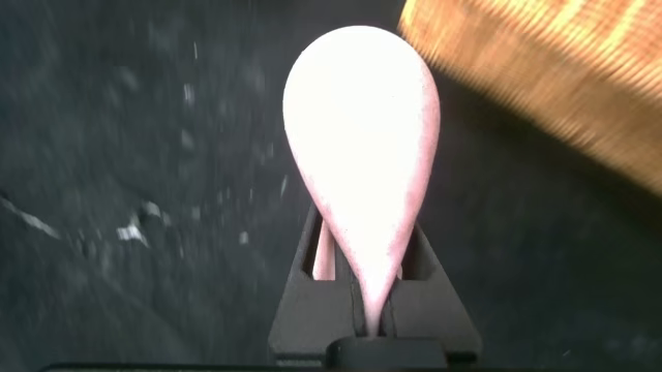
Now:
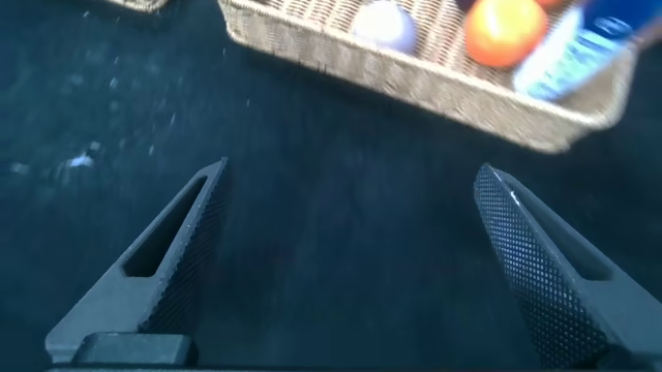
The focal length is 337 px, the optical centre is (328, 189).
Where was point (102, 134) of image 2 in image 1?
[165, 191]
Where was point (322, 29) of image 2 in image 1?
out of view
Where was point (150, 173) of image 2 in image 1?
[239, 279]
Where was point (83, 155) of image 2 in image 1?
[133, 223]
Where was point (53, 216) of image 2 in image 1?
[84, 321]
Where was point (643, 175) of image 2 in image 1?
out of view
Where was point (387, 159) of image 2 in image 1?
out of view
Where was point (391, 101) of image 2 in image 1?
out of view
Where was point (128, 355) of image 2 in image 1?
on the gripper
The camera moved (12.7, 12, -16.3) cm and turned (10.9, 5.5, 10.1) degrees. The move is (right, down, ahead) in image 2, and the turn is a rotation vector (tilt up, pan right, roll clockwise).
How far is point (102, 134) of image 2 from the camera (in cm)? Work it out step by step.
In image 1: (165, 191)
Lens distortion: small
With the camera's turn undone = (165, 191) rotated by (-10.9, -5.5, -10.1) degrees = (127, 292)
Shift in y = 292 - 134 = 158 px
Pixels from centre = 292 - 189 = 103 px
Depth = (focal length * move down - pixels from centre * move ahead) / shift = (337 * 12 - 103 * (-16.3)) / 158 = (4044 - (-1678.9)) / 158 = 5722.9 / 158 = 36.2 cm
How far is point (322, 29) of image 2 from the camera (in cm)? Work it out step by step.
In image 1: out of view, so can't triangulate
Depth: about 30.9 cm
